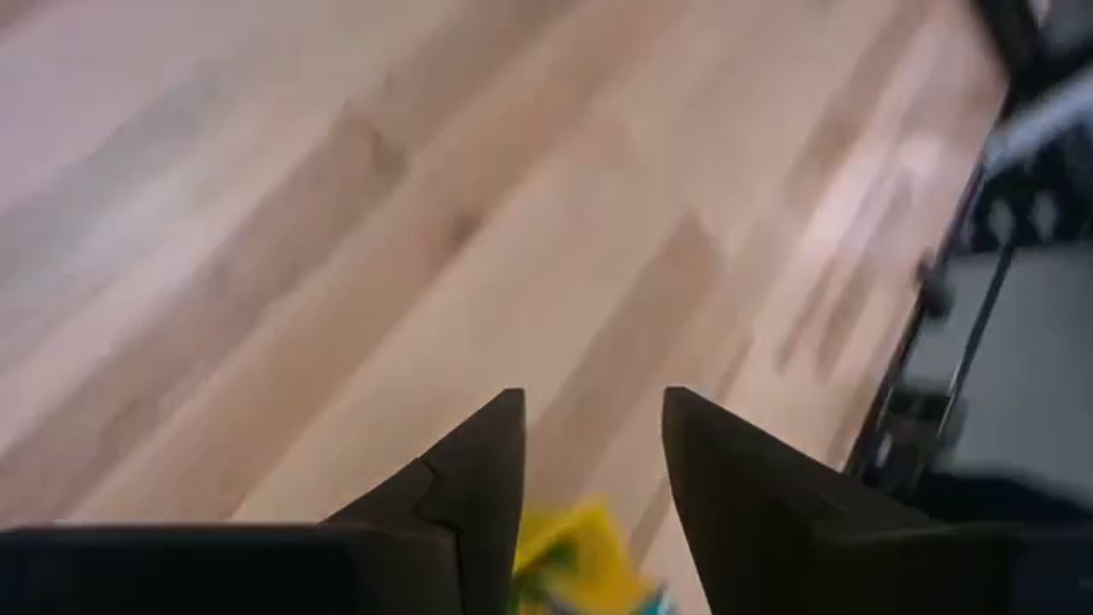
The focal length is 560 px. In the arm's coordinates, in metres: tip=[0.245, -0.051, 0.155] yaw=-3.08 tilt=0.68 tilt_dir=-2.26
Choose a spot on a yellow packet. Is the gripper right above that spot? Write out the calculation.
Yellow packet: at (572, 561)
Spot straight below the gripper: (397, 393)
Offset right in the image ≈ 0.062 m
Offset up in the image ≈ -0.070 m
Image right, in the arm's axes = (cos(yaw), sin(yaw)) = (cos(-3.08), sin(-3.08)) = (-0.998, -0.062)
Image up, in the arm's axes = (-sin(yaw), cos(yaw)) = (0.062, -0.998)
Move = offset right * image right + offset up * image up = 0.062 * (-0.998, -0.062) + (-0.070) * (0.062, -0.998) = (-0.066, 0.066) m
New position = tip + move = (0.245, -0.051) + (-0.066, 0.066) = (0.179, 0.015) m
Length of the move = sqrt((-0.066)^2 + 0.066^2) = 0.093 m
Lined up (within 0.02 m)? 0.093 >= 0.02, so no
